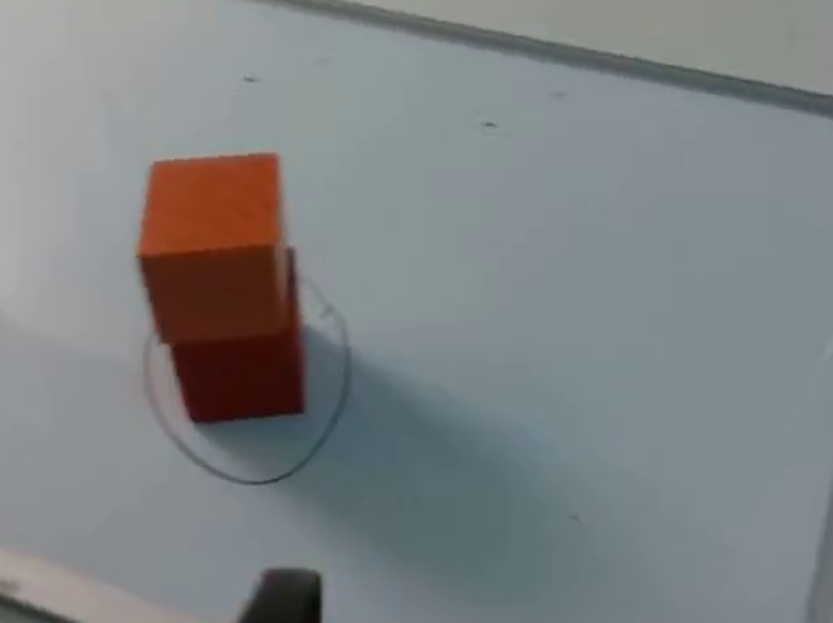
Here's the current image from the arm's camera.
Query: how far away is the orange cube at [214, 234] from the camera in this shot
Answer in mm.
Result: Roughly 398 mm.
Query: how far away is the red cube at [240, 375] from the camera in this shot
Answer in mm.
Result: Roughly 447 mm.
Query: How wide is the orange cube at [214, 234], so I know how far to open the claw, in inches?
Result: Roughly 2 in.
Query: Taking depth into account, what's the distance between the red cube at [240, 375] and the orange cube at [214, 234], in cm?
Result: Roughly 7 cm.
